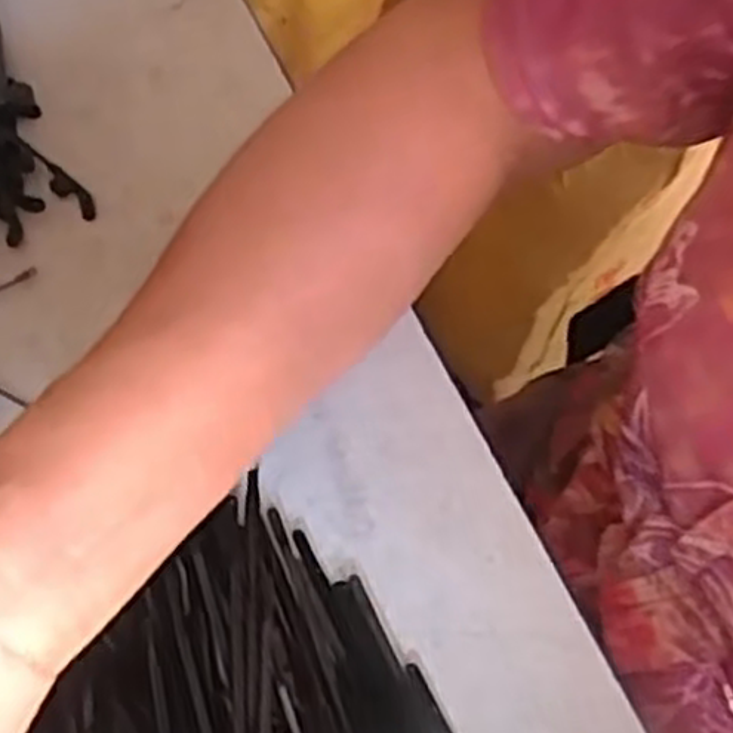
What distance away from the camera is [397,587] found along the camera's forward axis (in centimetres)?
32.6

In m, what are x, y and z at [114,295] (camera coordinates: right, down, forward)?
(-0.092, -0.026, 0.367)

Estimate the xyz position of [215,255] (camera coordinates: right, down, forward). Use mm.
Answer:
(-42, -31, 283)

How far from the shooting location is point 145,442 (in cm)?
25.5

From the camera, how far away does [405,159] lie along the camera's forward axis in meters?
0.30

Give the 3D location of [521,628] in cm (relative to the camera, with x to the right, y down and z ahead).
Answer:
(4.2, 7.3, 32.0)

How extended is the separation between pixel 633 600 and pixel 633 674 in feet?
0.07

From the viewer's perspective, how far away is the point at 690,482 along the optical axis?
283 mm

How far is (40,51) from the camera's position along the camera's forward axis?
0.40 m

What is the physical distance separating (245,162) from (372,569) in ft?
0.42

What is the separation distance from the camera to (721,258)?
257 mm

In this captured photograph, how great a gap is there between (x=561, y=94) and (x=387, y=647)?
165mm

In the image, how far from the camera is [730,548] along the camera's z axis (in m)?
0.28

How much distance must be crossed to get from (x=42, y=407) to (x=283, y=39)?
16.82 inches

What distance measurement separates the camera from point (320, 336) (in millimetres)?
293

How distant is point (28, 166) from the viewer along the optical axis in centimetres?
37.1
